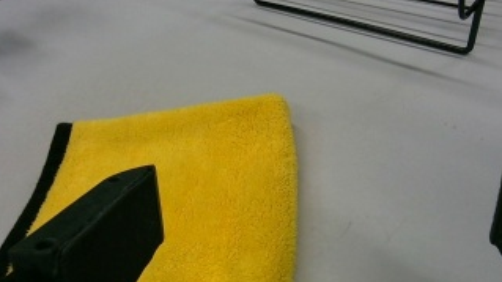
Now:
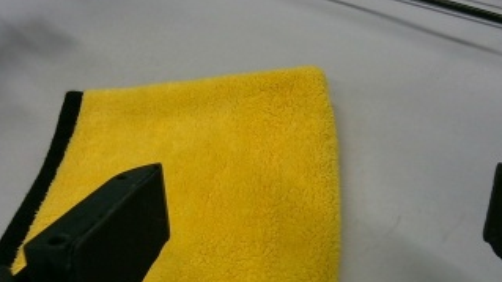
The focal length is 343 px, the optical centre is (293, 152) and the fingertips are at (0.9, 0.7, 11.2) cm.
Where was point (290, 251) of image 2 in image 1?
[249, 254]
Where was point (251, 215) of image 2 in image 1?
[217, 225]
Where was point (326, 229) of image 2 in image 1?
[281, 233]
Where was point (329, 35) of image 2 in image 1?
[295, 65]
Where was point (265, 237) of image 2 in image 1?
[229, 243]
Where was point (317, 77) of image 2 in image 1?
[277, 103]
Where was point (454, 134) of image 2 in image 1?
[400, 148]
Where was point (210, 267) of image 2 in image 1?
[180, 271]
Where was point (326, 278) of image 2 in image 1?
[280, 275]
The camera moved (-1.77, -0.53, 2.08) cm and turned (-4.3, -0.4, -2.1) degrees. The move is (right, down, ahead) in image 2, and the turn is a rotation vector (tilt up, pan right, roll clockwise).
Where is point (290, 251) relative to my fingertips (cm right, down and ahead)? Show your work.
In image 1: (249, 254)
Lens distortion: small
With the camera's turn undone = (249, 254) rotated by (4.3, 0.4, 2.1) degrees = (249, 225)
Shift in x = 249 - 290 = -41 px
Pixels from centre = 249 - 293 = -44 px
Depth = (focal length · move right - pixels from centre · move ahead) / shift = (343 · (-1.77) - (-44) · 2.08) / (-41) = (-607.11 - (-91.52)) / (-41) = -515.59 / (-41) = 12.6 cm
Right of the camera = (x - centre x) · depth / focal length = (290 - 293) · 12.6 / 343 = -0.1 cm
Down from the camera = (y - centre y) · depth / focal length = (251 - 152) · 12.6 / 343 = 3.6 cm
Offset = (right, down, depth) - fingertips = (-0.1, 3.6, 12.6) - (0.9, 0.7, 11.2) = (-1.0, 2.9, 1.4) cm
Would the fingertips close on that exact spot? no
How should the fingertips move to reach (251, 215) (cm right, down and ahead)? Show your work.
In image 1: (217, 225)
Lens distortion: small
With the camera's turn undone = (217, 225) rotated by (4.3, 0.4, 2.1) degrees = (218, 196)
Shift in x = 218 - 251 = -33 px
Pixels from centre = 218 - 293 = -75 px
Depth = (focal length · move right - pixels from centre · move ahead) / shift = (343 · (-1.77) - (-75) · 2.08) / (-33) = (-607.11 - (-156)) / (-33) = -451.11 / (-33) = 13.7 cm
Right of the camera = (x - centre x) · depth / focal length = (251 - 293) · 13.7 / 343 = -1.7 cm
Down from the camera = (y - centre y) · depth / focal length = (215 - 152) · 13.7 / 343 = 2.5 cm
Offset = (right, down, depth) - fingertips = (-1.7, 2.5, 13.7) - (0.9, 0.7, 11.2) = (-2.6, 1.8, 2.5) cm
Would the fingertips close on that exact spot? no
